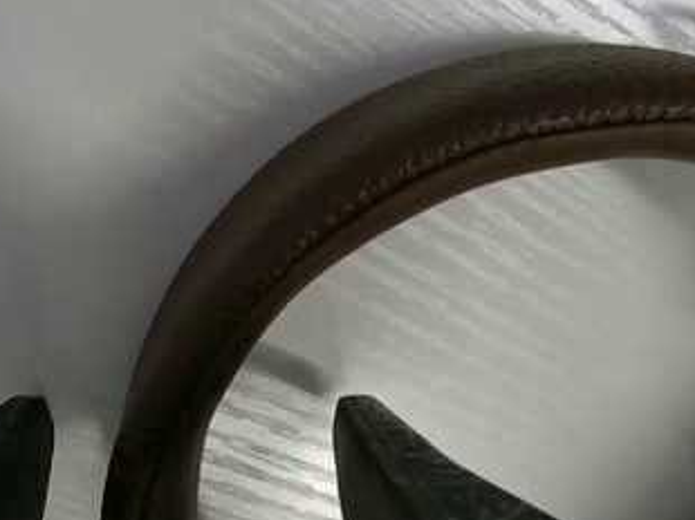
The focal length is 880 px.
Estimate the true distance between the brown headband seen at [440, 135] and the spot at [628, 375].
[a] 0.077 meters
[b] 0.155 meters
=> a
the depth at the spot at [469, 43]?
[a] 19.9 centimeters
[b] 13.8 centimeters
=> b
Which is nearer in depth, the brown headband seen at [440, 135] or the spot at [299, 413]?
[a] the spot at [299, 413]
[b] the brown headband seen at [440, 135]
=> b
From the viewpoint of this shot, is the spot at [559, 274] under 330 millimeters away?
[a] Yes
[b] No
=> a
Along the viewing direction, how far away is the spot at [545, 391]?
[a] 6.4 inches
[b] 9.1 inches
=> a
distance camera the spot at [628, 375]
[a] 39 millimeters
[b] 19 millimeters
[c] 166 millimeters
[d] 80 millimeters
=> c
